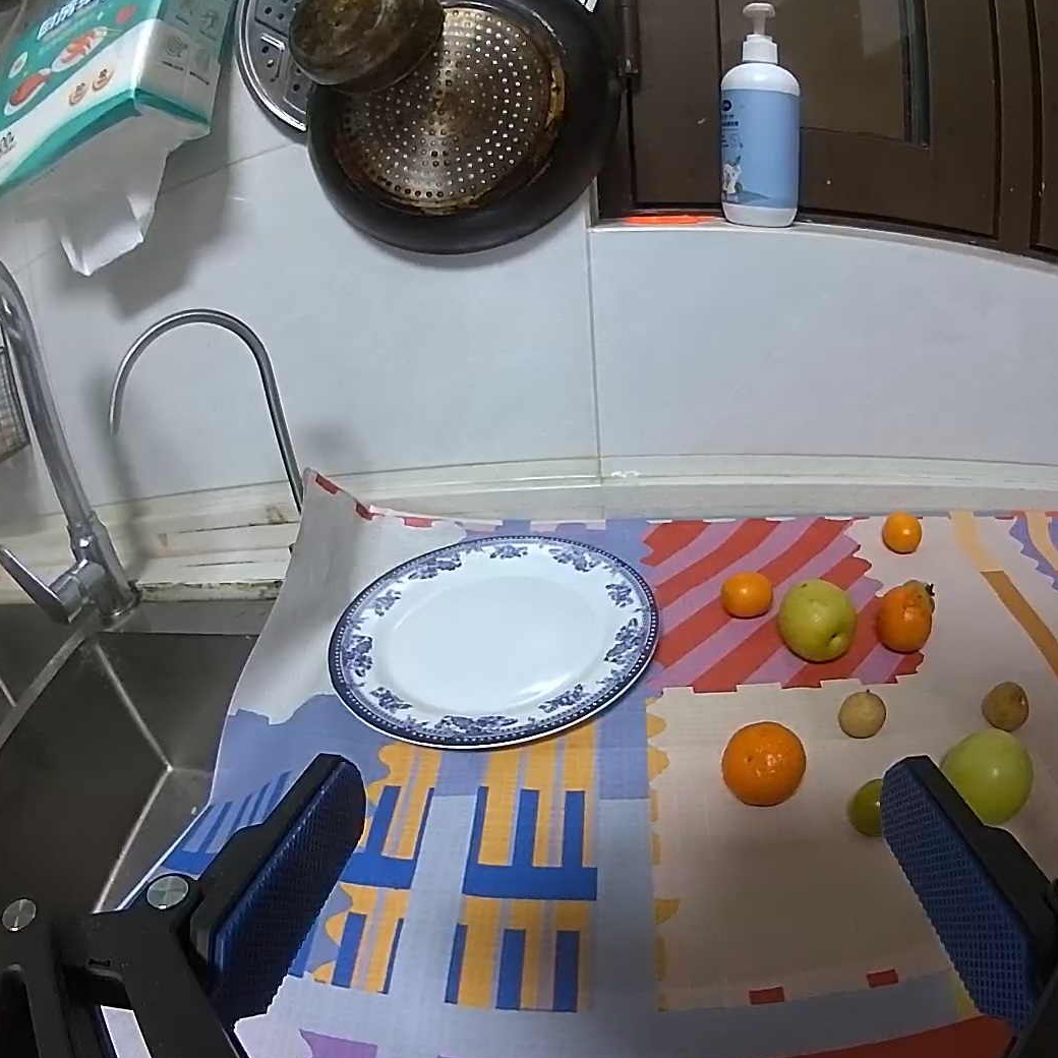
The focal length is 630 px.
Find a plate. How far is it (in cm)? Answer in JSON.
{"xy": [387, 694], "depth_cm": 35.3}
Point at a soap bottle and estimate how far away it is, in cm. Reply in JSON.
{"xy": [759, 126], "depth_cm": 35.6}
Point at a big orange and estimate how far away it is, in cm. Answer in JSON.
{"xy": [764, 763], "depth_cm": 27.8}
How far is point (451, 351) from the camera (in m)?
0.451
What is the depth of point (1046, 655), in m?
0.366
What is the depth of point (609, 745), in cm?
32.9
